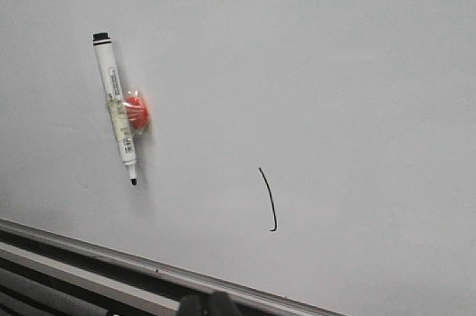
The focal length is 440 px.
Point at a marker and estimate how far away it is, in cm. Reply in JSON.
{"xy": [101, 41], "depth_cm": 37.8}
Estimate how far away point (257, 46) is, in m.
0.32
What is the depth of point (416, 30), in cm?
25.7
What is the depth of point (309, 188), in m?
0.34
